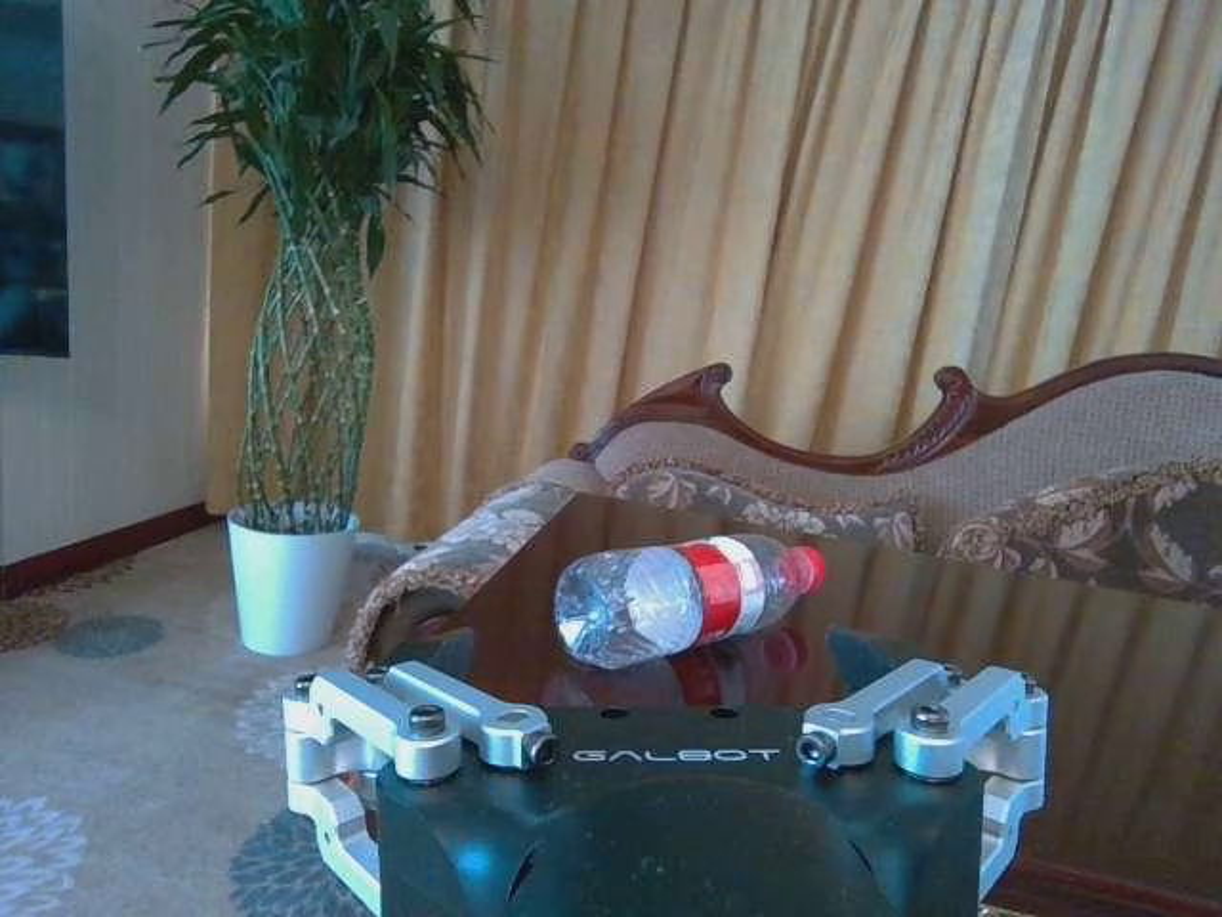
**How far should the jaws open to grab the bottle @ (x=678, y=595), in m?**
Best guess: 0.060 m.

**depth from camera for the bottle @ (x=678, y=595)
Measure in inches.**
Roughly 16.4 in.

